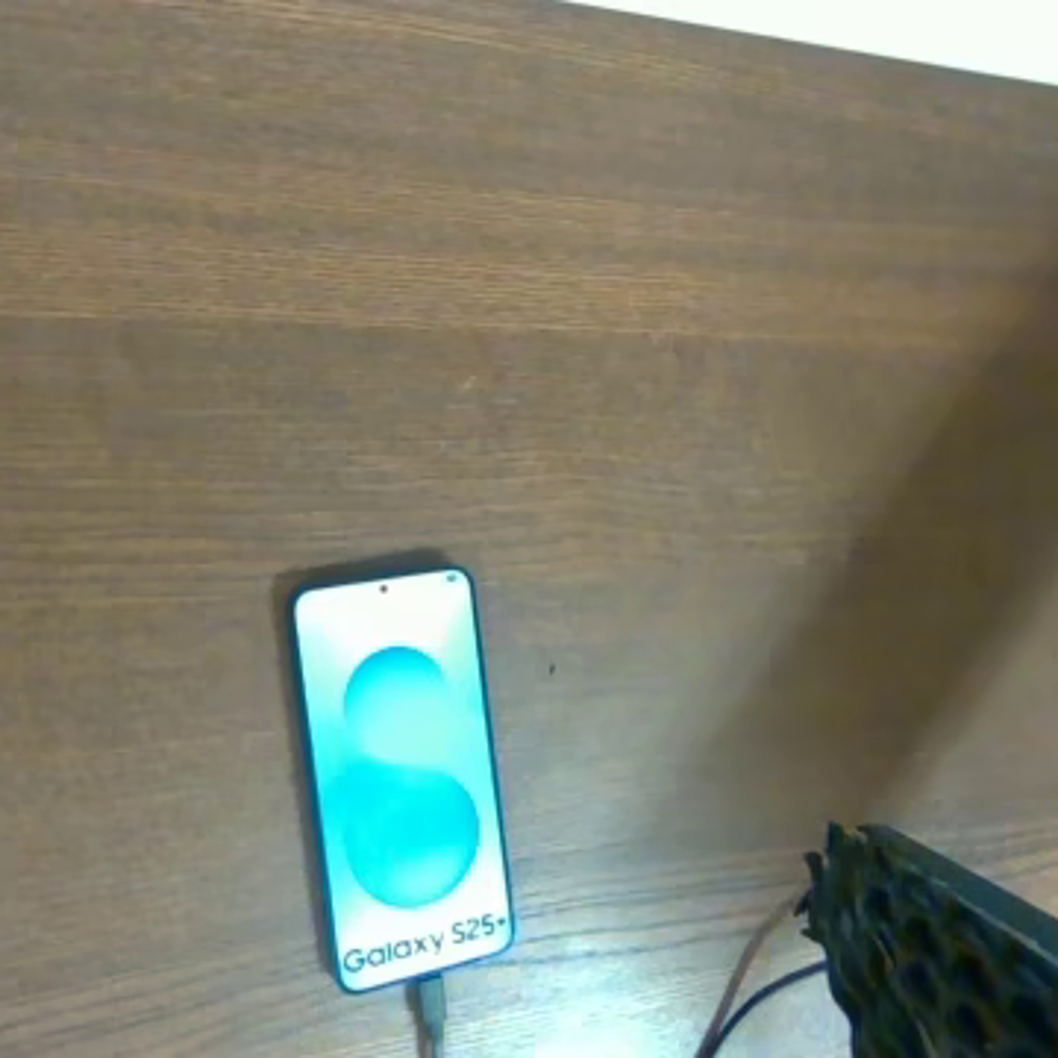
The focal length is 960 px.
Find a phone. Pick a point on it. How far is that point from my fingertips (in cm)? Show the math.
Where the fingertips would meet: at (385, 868), depth ≈ 9.5 cm
Phone: at (389, 659), depth ≈ 37.2 cm
Forward = object depth − fingertip depth = 37.2 − 9.5 = 27.7 cm
Right of the fingertips ≈ -0.1 cm
Down from the fingertips ≈ 1.6 cm
Straight-line distance = √(forward² + right² + down²) = √(27.7² + (-0.1)² + 1.6²) = 27.7 cm
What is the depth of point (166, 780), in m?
0.352
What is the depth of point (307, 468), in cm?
37.4
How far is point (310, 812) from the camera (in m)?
0.369
